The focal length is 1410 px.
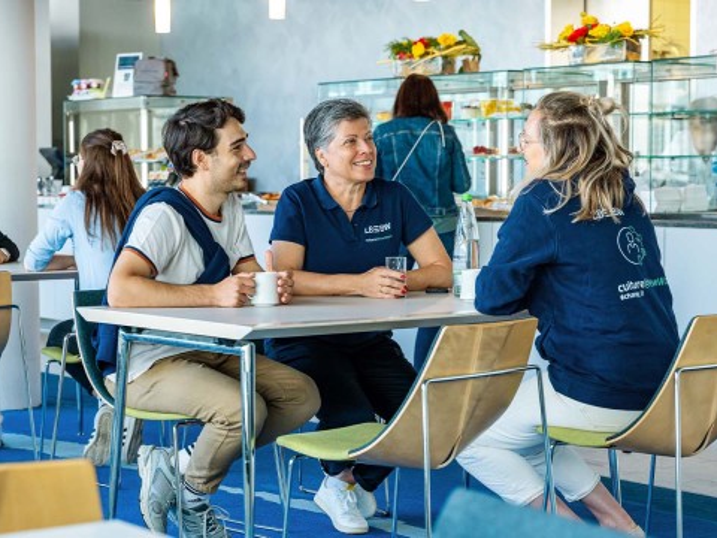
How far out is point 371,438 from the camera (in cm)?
341

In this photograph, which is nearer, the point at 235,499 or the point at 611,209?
the point at 611,209

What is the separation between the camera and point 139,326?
136 inches

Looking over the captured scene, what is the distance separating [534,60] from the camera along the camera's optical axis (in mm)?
9433

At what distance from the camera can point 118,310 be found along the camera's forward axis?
3.57 m

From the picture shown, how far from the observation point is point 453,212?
21.5 ft

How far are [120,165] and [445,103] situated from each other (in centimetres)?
269

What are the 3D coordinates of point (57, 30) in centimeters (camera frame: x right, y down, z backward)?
(-261, -207, -1224)

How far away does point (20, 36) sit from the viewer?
261 inches

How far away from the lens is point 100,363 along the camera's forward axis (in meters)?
3.95

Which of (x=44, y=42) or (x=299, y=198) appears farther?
(x=44, y=42)

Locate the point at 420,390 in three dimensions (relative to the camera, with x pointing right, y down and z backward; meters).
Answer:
(0.14, 0.27, -3.10)

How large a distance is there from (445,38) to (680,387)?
4479mm

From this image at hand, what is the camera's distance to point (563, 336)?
350 cm

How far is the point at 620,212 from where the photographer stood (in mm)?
3485

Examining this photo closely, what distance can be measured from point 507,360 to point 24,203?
3941 mm

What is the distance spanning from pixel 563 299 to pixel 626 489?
63.4 inches

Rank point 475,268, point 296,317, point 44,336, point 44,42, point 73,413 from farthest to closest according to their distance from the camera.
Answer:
point 44,42, point 44,336, point 73,413, point 475,268, point 296,317

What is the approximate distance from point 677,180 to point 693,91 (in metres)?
0.44

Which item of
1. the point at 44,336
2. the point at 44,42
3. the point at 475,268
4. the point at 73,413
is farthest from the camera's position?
the point at 44,42

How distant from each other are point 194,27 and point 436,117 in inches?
232

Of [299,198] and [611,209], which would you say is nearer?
[611,209]

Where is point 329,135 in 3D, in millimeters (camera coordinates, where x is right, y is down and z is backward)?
(-86, -394, -4167)
